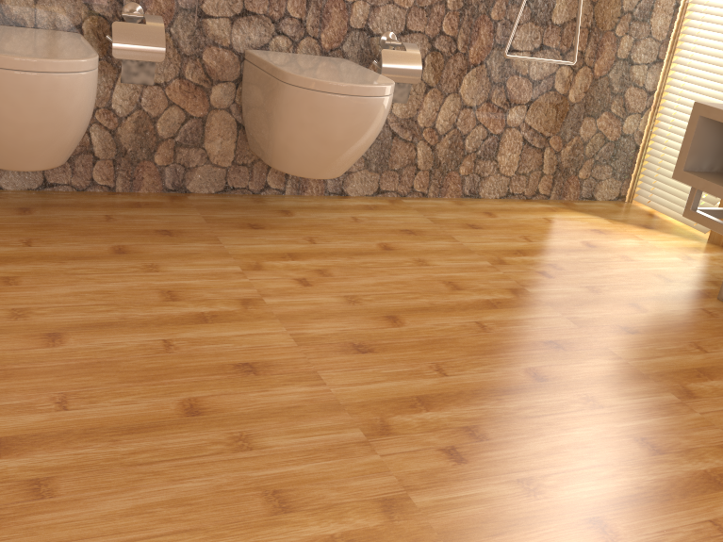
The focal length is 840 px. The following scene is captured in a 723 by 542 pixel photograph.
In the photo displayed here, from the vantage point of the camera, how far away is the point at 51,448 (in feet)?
4.75

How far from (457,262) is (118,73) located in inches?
47.9

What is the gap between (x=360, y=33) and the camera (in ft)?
9.45

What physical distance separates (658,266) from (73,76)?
2.01 metres

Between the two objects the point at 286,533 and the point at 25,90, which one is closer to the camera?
the point at 286,533

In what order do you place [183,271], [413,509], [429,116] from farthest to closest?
[429,116] → [183,271] → [413,509]

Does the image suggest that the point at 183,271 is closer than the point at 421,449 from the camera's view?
No

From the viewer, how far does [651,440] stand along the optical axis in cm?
179

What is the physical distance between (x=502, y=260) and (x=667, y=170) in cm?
124

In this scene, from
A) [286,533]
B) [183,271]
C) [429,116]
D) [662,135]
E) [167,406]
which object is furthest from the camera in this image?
[662,135]

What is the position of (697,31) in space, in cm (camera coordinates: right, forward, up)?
(136, 340, 97)

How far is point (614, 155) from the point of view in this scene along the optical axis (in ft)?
11.7

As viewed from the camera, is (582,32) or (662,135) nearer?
(582,32)

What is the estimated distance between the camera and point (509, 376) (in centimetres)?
197

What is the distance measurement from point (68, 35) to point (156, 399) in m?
1.30

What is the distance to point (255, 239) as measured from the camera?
2.56m

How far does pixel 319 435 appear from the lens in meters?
1.62

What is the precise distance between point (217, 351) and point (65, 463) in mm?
507

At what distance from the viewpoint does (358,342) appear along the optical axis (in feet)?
6.61

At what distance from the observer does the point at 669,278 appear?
9.29 feet

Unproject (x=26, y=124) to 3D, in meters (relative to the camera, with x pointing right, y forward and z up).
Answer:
(-0.85, 2.12, 0.37)

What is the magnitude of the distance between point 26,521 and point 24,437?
0.23 metres

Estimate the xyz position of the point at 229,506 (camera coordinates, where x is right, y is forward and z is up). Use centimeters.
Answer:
(-22, 138, -39)
